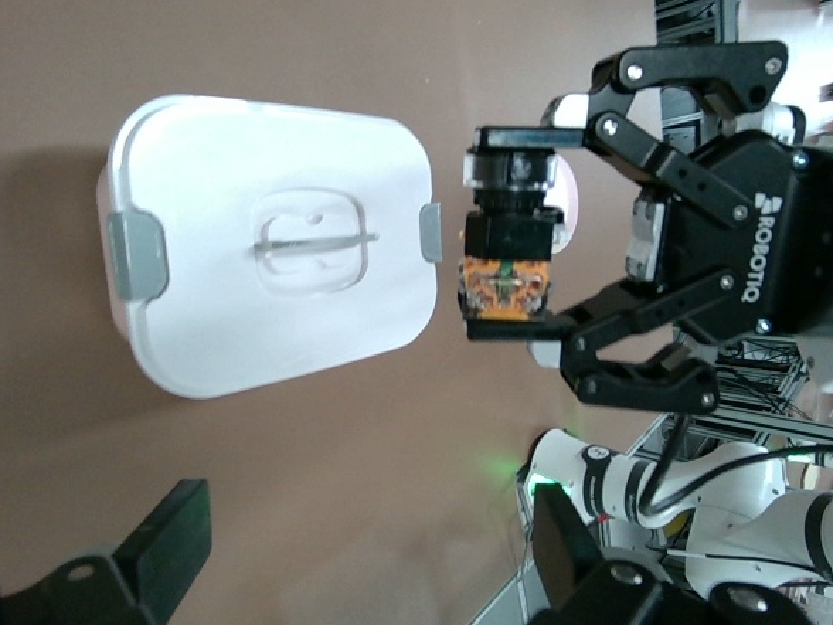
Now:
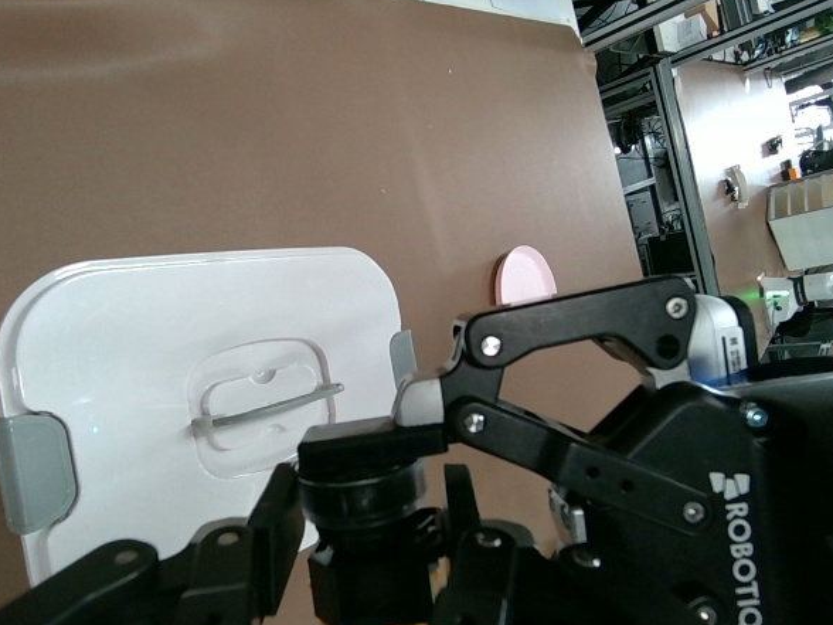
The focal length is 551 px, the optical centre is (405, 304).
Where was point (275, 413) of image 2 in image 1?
[319, 251]
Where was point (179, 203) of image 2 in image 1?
[245, 63]
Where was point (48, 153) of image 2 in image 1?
[137, 0]
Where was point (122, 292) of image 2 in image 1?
[208, 126]
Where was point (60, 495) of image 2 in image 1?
[155, 278]
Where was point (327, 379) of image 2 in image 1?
[364, 230]
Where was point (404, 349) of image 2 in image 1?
[431, 218]
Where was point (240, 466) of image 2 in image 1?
[288, 289]
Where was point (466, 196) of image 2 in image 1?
[505, 97]
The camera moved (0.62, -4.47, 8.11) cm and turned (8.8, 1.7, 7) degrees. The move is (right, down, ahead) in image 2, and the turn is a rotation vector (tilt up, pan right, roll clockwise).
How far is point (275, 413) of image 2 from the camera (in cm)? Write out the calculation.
Match in image 1: (319, 251)
Lens distortion: small
Corrected for the turn = (319, 251) rotated by (-8.8, -1.7, -7) degrees = (302, 347)
Parallax in y = 347 − 413 = -66 px
Pixels from centre = 347 − 304 = 43 px
Depth = (focal length × move down − pixels from centre × move ahead) ÷ parallax = (551 × (-4.47) − 43 × 8.11) ÷ (-66) = (-2462.97 − 348.73) ÷ (-66) = -2811.7 ÷ (-66) = 42.6 cm
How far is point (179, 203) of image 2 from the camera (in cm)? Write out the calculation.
Match in image 1: (245, 63)
Lens distortion: small
Corrected for the turn = (245, 63) rotated by (-8.8, -1.7, -7) degrees = (214, 177)
Parallax in x = 214 − 179 = 35 px
Pixels from centre = 214 − 405 = -191 px
Depth = (focal length × move right − pixels from centre × move ahead) ÷ parallax = (551 × 0.62 − (-191) × 8.11) ÷ 35 = (341.62 − (-1549.01)) ÷ 35 = 1890.63 ÷ 35 = 54.0 cm
